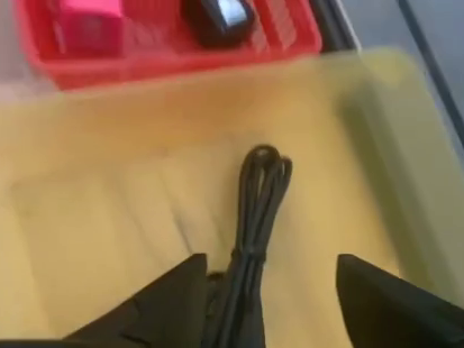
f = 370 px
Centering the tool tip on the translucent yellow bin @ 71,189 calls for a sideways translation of 4 inches to the left.
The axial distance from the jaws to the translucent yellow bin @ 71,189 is 4 inches.
